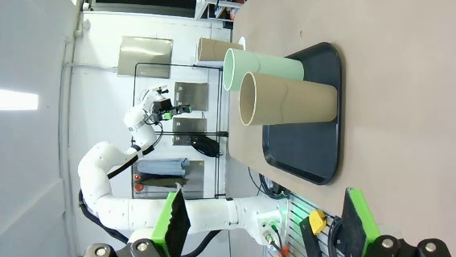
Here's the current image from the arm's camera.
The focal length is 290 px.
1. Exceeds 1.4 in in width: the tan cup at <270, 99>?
Yes
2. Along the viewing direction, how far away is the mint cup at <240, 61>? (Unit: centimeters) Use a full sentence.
The depth of the mint cup at <240, 61> is 54.6 cm.
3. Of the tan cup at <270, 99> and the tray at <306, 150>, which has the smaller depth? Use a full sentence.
Looking at the tan cup at <270, 99> and the tray at <306, 150>, the camera sits closer to the tan cup.
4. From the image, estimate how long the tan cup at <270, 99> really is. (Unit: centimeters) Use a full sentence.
Based on the photo, the length of the tan cup at <270, 99> is estimated at 16.6 cm.
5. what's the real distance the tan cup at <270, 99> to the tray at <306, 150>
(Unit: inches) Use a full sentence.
The straight-line distance between the tan cup at <270, 99> and the tray at <306, 150> is 8.0 in.
